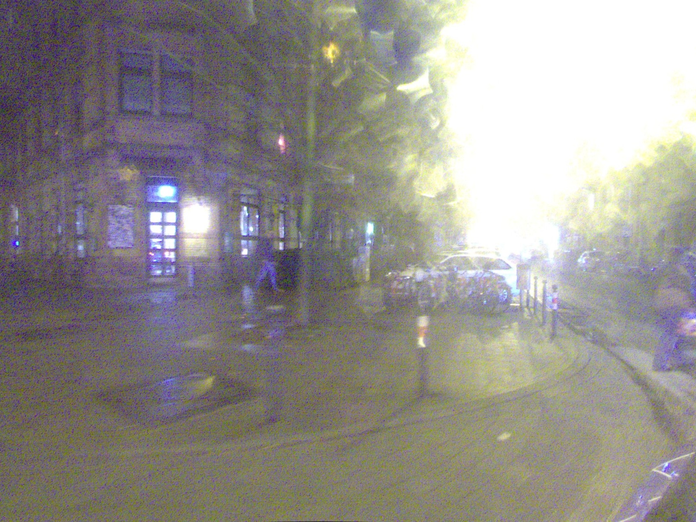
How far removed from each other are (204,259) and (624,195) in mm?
33961

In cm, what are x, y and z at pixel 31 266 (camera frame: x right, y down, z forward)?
(-1492, 27, 1944)

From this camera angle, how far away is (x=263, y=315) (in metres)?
8.79

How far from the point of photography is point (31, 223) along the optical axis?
1984 centimetres

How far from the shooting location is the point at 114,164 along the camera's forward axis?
12908 millimetres

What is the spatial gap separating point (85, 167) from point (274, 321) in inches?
428

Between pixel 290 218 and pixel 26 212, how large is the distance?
13297mm

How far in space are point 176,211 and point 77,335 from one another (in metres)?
8.48

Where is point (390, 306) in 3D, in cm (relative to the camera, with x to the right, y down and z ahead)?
(102, 108, 1064)

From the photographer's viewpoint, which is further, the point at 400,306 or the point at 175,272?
the point at 175,272

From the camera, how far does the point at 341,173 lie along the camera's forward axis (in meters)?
15.0

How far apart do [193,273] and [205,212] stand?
6.80ft

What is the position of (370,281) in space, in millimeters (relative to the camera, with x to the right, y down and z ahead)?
(893, 787, 17411)

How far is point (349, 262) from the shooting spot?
15969 millimetres

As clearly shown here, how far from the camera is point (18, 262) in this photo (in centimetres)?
2029

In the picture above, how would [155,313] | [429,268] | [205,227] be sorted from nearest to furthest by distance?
[155,313]
[429,268]
[205,227]

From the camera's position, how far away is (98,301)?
10752 millimetres

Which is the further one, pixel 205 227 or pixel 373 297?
pixel 205 227

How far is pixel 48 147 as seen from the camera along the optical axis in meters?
17.0

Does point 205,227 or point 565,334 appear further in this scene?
point 205,227

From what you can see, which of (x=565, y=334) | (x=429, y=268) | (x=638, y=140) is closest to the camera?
(x=565, y=334)

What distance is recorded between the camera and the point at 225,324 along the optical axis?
7.85m

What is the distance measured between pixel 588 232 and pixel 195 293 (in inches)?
1906
